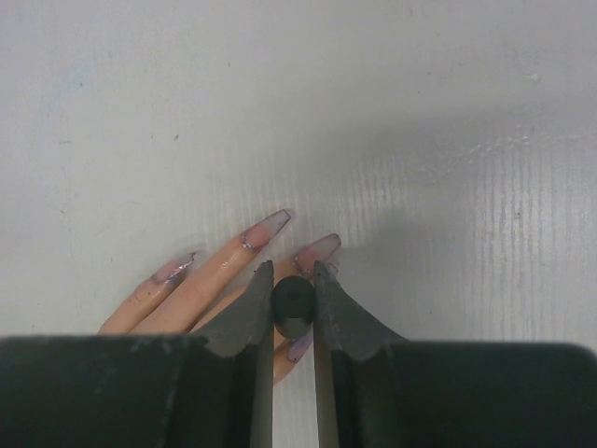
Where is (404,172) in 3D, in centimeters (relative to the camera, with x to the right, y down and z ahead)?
(4.4, -2.4, 15.4)

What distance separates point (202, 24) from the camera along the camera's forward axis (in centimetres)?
18.3

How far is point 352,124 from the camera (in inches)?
6.31

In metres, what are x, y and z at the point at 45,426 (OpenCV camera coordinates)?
(-0.021, 0.016, 0.030)

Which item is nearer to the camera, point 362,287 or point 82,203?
point 362,287

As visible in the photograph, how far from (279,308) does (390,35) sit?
0.397ft

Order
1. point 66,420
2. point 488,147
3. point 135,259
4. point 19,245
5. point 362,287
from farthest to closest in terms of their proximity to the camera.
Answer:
point 19,245, point 135,259, point 362,287, point 488,147, point 66,420

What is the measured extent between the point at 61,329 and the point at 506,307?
25.7 centimetres

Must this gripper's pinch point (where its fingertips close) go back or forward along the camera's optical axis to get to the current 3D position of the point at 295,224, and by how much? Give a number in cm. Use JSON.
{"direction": "forward", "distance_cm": 2.3}

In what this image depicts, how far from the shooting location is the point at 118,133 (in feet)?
0.678

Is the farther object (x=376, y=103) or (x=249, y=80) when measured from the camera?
(x=249, y=80)

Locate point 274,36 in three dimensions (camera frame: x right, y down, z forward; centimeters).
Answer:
(-1.2, -9.0, 17.0)

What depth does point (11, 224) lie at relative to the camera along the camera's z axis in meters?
0.245

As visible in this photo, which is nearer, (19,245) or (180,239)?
(180,239)

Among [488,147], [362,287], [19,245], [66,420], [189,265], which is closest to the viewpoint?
[66,420]

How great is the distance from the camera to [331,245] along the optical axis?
0.538 ft

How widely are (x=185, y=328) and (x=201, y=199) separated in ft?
0.214

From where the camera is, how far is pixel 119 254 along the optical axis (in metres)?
0.213

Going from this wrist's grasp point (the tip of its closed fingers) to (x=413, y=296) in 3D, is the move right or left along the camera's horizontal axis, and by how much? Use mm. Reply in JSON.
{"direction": "right", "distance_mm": 50}

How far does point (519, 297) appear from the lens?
142 millimetres

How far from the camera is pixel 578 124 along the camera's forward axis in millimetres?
132

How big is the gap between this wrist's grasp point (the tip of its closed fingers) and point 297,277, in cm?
2.5

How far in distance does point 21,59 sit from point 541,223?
0.305 metres

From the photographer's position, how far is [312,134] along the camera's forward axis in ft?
0.548

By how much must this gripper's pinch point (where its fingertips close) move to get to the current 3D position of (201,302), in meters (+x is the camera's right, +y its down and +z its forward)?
(-0.044, 0.017, 0.020)

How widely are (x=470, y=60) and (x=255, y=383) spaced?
14.3 cm

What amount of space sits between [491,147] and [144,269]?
185 millimetres
